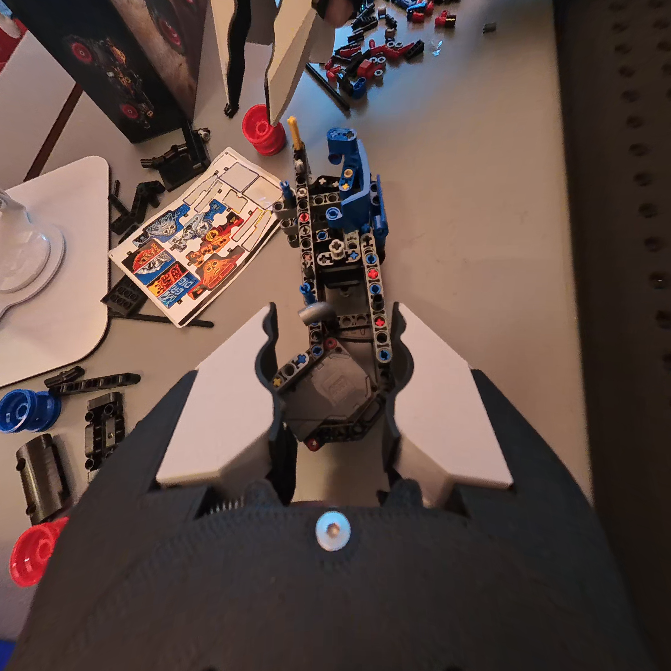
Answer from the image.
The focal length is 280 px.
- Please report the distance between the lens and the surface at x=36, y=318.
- 242 millimeters
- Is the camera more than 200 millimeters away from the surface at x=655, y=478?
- no
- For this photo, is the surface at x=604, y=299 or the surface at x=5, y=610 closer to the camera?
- the surface at x=604, y=299
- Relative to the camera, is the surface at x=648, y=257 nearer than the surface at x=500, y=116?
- yes
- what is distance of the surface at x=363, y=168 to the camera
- 147 millimeters
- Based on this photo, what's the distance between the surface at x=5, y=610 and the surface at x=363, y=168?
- 346 millimeters
